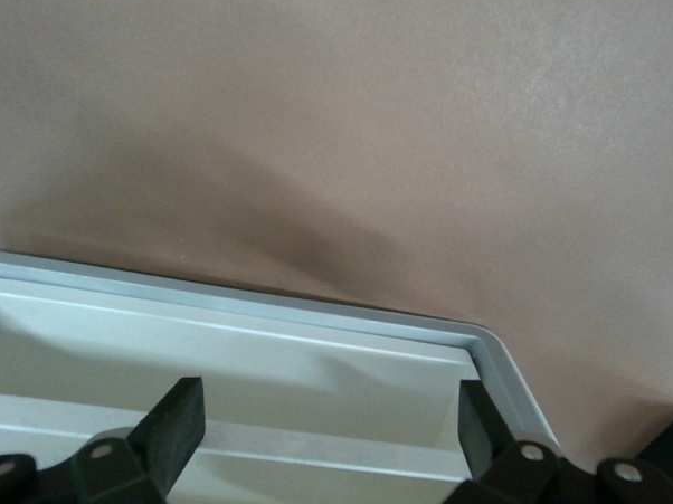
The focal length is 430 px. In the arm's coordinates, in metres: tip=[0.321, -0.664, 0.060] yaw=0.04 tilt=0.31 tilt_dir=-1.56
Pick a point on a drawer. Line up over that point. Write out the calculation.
Drawer: pixel (277, 341)
Where the gripper would land: (331, 404)
Gap right in the image ≈ -0.028 m
Gap up in the image ≈ -0.001 m
Image right, in the arm's axes = (cos(yaw), sin(yaw)) = (cos(0.04), sin(0.04)) = (0.999, 0.040)
Image up, in the arm's axes = (-sin(yaw), cos(yaw)) = (-0.040, 0.999)
Move = gap right × image right + gap up × image up = -0.028 × (0.999, 0.040) + (-0.001) × (-0.040, 0.999) = (-0.028, -0.002) m
Goal = tip + move = (0.321, -0.664) + (-0.028, -0.002) = (0.293, -0.666) m
Distance to move = √((-0.028)² + (-0.002)²) = 0.028 m
Already lined up (within 0.02 m)? 0.028 ≥ 0.02, so no
